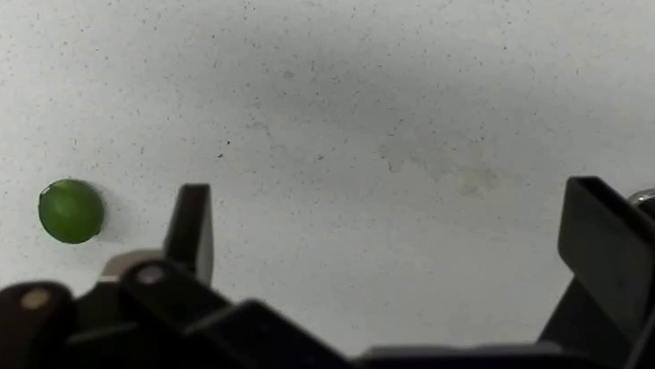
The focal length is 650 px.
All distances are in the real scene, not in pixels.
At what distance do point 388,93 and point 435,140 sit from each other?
75 mm

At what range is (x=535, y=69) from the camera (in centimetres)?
66.0

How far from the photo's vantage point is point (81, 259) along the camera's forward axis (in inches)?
27.16

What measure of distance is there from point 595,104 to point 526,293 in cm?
24.0

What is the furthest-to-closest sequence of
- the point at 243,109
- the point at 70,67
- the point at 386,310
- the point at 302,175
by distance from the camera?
the point at 386,310 > the point at 302,175 > the point at 243,109 > the point at 70,67

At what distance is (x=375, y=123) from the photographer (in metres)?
0.664

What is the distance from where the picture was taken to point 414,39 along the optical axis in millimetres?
626

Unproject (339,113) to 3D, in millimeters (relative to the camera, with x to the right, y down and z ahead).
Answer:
(11, -71, 652)

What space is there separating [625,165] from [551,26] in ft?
0.625

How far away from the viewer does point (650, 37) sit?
2.175 feet

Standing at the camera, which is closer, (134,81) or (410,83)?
(134,81)

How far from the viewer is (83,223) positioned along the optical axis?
62.0cm

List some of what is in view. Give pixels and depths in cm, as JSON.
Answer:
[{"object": "green lime", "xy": [70, 212], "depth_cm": 60.9}]

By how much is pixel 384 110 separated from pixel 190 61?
0.198m

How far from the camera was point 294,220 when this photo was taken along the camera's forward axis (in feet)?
2.313

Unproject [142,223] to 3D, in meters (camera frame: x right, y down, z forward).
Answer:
(-0.196, 0.042, 0.680)

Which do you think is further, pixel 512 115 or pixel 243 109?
pixel 512 115

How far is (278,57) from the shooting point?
24.12 inches
